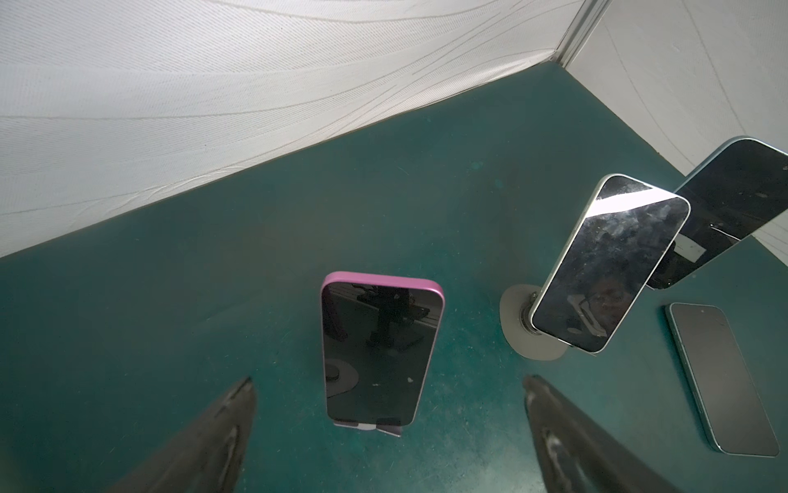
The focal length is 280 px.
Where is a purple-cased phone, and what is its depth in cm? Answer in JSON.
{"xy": [381, 314], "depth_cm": 16.1}
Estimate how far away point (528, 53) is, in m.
0.54
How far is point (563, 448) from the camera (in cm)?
7.9
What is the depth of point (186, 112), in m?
0.29
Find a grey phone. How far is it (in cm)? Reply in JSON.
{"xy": [715, 339], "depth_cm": 33.0}
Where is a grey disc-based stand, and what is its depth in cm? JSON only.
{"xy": [534, 346], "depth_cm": 31.4}
